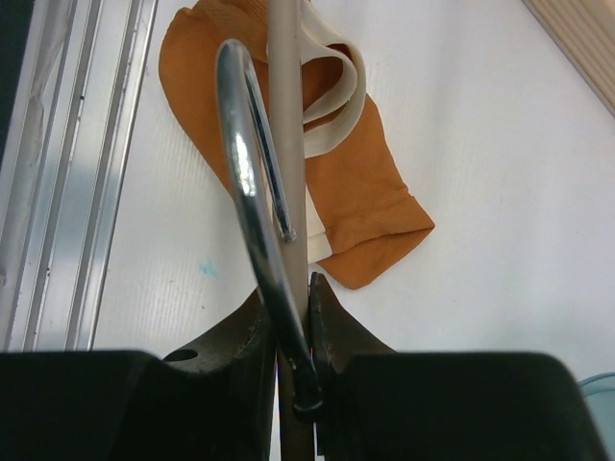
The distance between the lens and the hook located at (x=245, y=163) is 0.072 metres.
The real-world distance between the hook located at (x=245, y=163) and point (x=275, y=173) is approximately 0.043 metres.
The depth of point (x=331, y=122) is 0.273 metres.
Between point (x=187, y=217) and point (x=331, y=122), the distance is 0.134 metres.
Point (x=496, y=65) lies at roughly 0.333 metres from the camera.
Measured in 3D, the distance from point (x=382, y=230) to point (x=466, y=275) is 0.094 metres.
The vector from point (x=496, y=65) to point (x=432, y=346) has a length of 0.252 metres.
